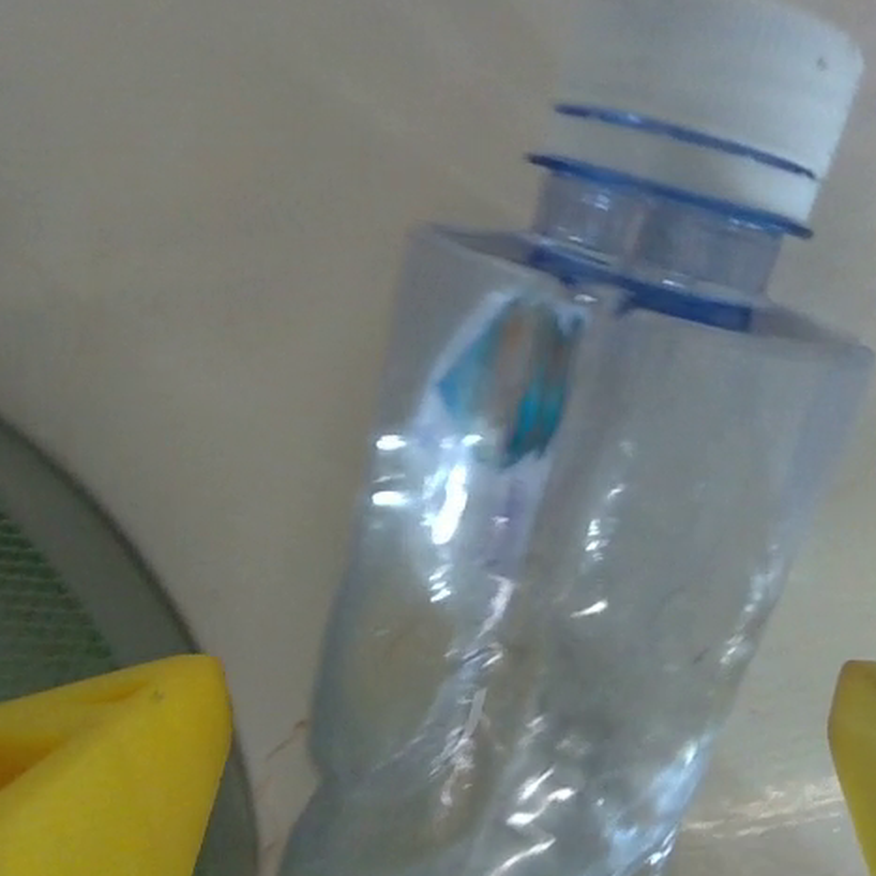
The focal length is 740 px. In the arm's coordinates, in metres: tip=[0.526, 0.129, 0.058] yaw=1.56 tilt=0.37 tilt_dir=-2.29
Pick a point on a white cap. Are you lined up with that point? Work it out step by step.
White cap: pixel (702, 92)
Where the gripper would land: (591, 577)
Offset right in the picture ~ 0.017 m
Offset up in the picture ~ 0.069 m
Picture right, in the arm's axes = (cos(yaw), sin(yaw)) = (cos(1.56), sin(1.56)) = (0.011, 1.000)
Picture up, in the arm's axes = (-sin(yaw), cos(yaw)) = (-1.000, 0.011)
Move = offset right * picture right + offset up * picture up = 0.017 * (0.011, 1.000) + 0.069 * (-1.000, 0.011) = (-0.069, 0.018) m
New position = tip + move = (0.526, 0.129) + (-0.069, 0.018) = (0.457, 0.147) m
Distance to move = sqrt((-0.069)**2 + 0.018**2) = 0.071 m
Lined up (within 0.02 m)? 0.071 >= 0.02, so no
